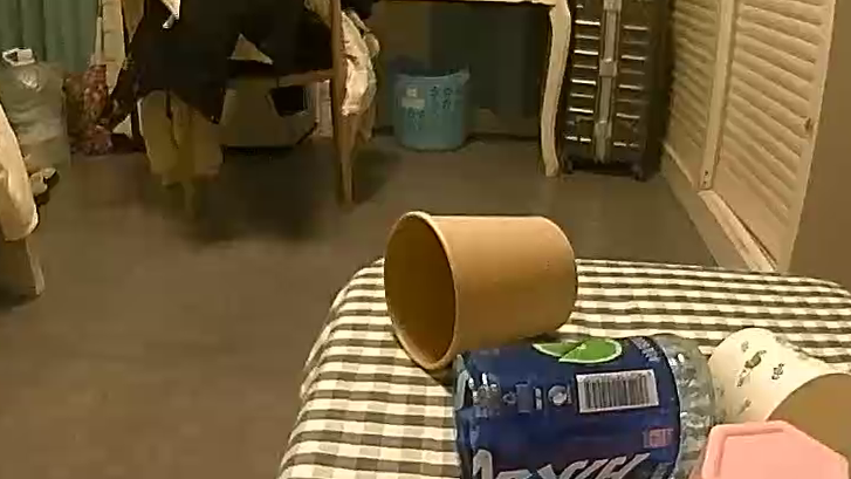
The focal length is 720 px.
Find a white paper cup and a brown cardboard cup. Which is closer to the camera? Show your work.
White paper cup: pixel (795, 390), depth ~ 28.3 cm
Brown cardboard cup: pixel (479, 291), depth ~ 38.1 cm
Comparison: 28.3 < 38.1
Closer: white paper cup
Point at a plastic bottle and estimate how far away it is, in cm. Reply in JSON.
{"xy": [578, 431], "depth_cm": 28.7}
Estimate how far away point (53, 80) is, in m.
2.421
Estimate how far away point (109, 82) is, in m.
2.555
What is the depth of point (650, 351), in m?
0.306
